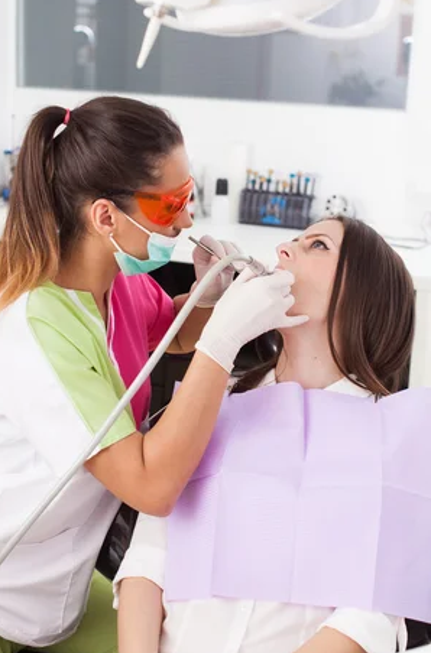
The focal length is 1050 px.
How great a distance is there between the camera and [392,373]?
4.76ft

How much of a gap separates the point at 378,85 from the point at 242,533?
2003 mm

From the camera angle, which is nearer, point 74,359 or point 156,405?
point 74,359

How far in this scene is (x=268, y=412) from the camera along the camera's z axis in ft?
4.48

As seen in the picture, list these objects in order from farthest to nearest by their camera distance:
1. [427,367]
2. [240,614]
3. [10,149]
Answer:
[10,149] → [427,367] → [240,614]

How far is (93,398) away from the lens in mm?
1238

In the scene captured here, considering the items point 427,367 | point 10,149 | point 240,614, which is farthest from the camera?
point 10,149

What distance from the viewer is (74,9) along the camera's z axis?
3.31 m

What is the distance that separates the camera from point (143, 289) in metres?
1.64

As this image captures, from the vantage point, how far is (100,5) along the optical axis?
3272mm

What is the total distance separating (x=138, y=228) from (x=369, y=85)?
1814 mm

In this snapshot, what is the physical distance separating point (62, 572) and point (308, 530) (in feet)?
1.11

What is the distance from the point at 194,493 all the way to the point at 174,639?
18 centimetres

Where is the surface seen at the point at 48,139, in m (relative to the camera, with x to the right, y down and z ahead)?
(-0.21, -0.24, 1.34)

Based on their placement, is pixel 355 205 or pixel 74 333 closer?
pixel 74 333

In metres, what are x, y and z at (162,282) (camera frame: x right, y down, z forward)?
(-0.14, -0.11, 2.72)

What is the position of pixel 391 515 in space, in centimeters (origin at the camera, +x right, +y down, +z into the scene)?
(21, 22, 124)

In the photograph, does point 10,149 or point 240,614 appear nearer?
point 240,614

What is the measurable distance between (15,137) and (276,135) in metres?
0.87

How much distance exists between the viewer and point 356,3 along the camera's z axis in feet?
9.72

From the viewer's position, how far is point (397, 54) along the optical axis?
117 inches

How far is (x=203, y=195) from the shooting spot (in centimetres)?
314

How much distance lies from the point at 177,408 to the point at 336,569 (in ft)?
0.87
